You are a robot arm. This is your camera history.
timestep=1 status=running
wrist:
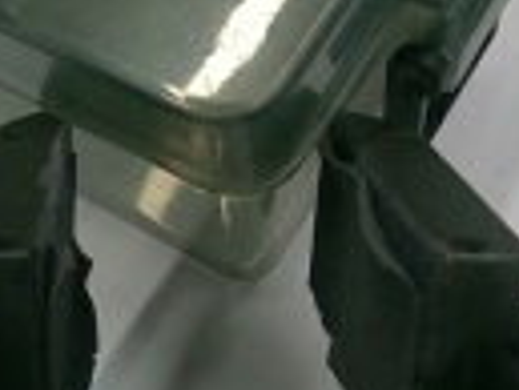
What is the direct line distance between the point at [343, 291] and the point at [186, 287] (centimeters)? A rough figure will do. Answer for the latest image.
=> Going straight from the point at [343, 291] to the point at [186, 287] covers 3 cm.
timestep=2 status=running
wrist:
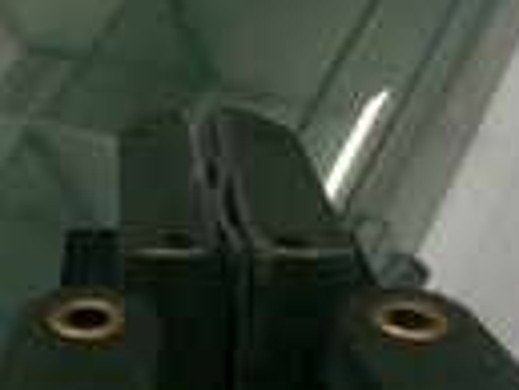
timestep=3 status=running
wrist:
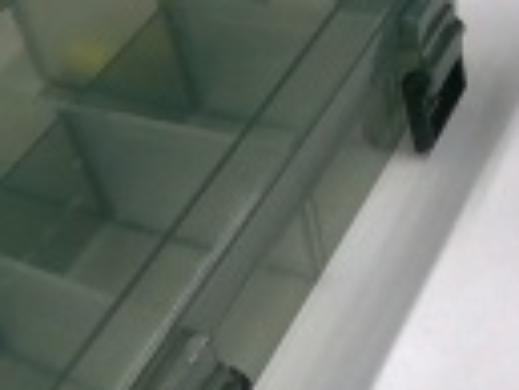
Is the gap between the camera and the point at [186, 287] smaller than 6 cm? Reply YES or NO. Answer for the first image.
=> NO.
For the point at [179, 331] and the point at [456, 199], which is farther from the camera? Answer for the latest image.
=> Measured from the camera, the farther of the point at [179, 331] and the point at [456, 199] is the point at [456, 199].
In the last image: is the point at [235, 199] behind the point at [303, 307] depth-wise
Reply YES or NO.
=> NO.
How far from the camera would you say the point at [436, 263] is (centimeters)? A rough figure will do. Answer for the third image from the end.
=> The point at [436, 263] has a depth from the camera of 8 cm.
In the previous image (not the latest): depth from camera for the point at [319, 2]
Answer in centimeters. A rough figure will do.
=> The z-distance from the camera to the point at [319, 2] is 17 cm.
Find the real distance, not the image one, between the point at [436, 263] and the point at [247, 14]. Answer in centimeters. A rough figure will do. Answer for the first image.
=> The distance separating the point at [436, 263] and the point at [247, 14] is roughly 3 cm.
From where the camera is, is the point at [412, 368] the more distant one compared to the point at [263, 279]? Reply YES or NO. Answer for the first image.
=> NO.
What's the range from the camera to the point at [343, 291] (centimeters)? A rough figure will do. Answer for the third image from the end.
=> The camera is separated from the point at [343, 291] by 9 cm.
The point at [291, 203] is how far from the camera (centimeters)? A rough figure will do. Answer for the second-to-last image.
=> The point at [291, 203] appears at a camera distance of 9 cm.
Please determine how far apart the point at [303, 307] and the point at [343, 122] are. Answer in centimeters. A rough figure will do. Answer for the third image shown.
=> Measured in 3D, the distance from the point at [303, 307] to the point at [343, 122] is 4 cm.
